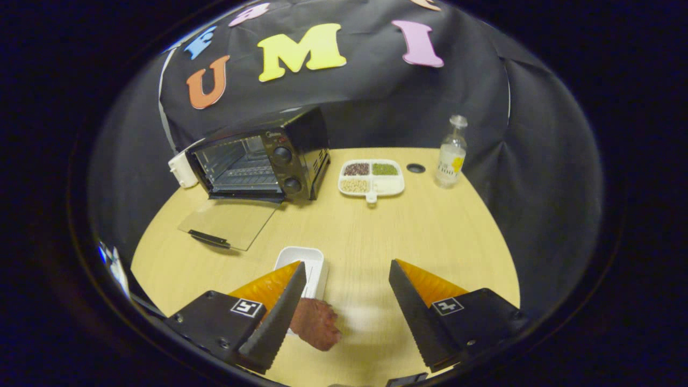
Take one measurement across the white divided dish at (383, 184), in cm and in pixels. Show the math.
Real span ≈ 16.0 cm
Edges: (338, 181), (403, 181)
Span in the image = 403 - 338 = 65 px
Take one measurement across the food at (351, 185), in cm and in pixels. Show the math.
Real span ≈ 6.6 cm
Edges: (341, 185), (368, 185)
Span in the image = 368 - 341 = 27 px
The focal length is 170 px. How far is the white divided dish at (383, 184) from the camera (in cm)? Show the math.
Depth = focal length × real span / span in the image = 170 × 16.0 / 65 = 41.8 cm
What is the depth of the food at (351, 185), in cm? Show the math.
Depth = focal length × real span / span in the image = 170 × 6.6 / 27 = 41.6 cm
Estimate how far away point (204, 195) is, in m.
0.465
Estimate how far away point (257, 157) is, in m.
0.523
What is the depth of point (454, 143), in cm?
30.8
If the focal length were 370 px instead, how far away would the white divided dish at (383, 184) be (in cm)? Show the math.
Depth = focal length × real span / span in the image = 370 × 16.0 / 65 = 91.1 cm
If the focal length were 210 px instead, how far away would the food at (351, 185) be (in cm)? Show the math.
Depth = focal length × real span / span in the image = 210 × 6.6 / 27 = 51.3 cm
